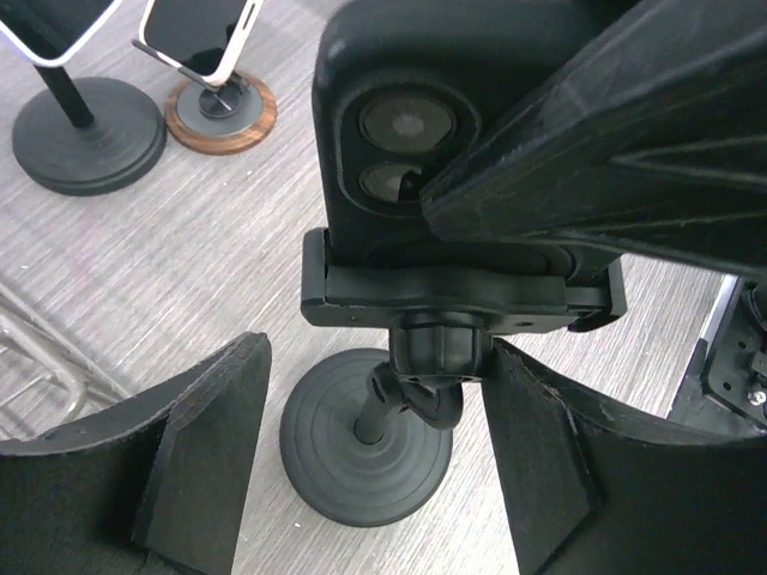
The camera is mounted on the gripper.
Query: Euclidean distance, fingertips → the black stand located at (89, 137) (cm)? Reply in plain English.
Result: It measures 33.6 cm.
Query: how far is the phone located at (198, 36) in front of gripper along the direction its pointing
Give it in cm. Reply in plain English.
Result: Roughly 26.0 cm ahead of the tips.
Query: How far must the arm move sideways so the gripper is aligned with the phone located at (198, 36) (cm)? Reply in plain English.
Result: Approximately 12.3 cm left.
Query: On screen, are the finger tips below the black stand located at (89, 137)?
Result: Yes.
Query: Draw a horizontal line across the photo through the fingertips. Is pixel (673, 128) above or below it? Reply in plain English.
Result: In the photo, pixel (673, 128) is above the fingertips.
